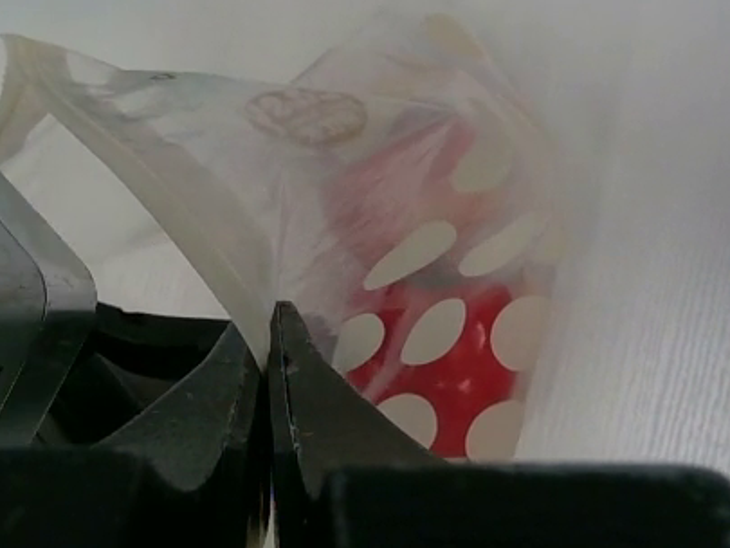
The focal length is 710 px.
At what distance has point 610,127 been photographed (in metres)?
0.332

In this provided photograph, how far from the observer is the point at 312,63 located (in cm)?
36.7

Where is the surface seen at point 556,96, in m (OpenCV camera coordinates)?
(0.089, -0.084, 0.338)

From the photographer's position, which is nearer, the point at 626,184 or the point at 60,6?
the point at 626,184

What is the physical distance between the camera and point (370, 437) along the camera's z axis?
0.083 meters

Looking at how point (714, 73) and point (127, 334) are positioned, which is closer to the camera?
point (127, 334)

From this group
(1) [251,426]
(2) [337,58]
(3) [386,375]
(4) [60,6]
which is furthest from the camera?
(4) [60,6]

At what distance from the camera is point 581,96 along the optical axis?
1.101ft

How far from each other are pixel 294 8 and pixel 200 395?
0.320m

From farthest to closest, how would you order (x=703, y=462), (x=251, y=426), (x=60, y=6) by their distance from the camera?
(x=60, y=6), (x=703, y=462), (x=251, y=426)

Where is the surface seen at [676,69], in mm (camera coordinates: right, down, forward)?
(140, -92, 327)

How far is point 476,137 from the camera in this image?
0.322 m

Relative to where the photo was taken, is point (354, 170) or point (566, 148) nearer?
point (354, 170)

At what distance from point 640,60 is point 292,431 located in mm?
304

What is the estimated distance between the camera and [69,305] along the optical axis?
103 mm

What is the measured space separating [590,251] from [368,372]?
0.118 meters

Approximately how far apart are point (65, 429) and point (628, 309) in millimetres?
263

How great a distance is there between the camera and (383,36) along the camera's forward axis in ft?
1.171

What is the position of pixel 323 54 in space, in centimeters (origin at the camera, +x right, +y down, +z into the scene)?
(-2.2, -11.5, 36.6)

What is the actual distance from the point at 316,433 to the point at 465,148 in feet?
0.830

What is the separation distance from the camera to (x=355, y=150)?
1.006 ft

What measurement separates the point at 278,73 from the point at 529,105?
130mm

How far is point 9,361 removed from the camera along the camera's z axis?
0.099 meters
